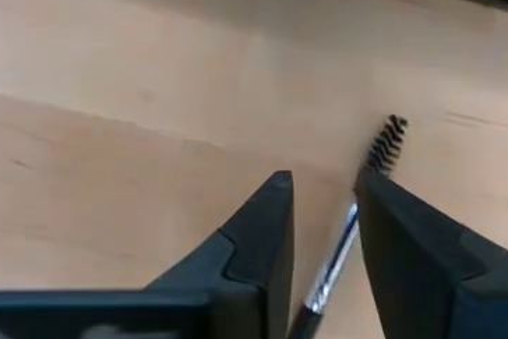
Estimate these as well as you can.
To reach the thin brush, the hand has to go right.
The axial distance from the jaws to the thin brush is 2.2 cm.
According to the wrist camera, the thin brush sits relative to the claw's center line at 0.1 cm up.
